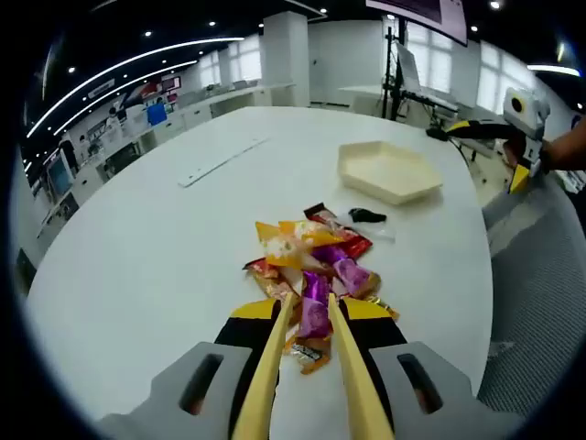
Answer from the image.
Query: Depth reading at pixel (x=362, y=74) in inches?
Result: 133.5 in
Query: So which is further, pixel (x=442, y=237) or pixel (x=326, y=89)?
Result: pixel (x=326, y=89)
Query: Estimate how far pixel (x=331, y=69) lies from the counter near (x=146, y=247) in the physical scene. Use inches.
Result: 195.4 in
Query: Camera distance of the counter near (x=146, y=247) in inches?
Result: 9.3 in
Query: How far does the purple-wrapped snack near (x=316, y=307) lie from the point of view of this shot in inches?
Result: 6.1 in
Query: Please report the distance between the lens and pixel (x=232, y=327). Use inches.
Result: 2.8 in
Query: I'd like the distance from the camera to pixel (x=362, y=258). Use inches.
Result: 8.6 in
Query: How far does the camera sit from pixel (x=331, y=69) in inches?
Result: 141.7 in
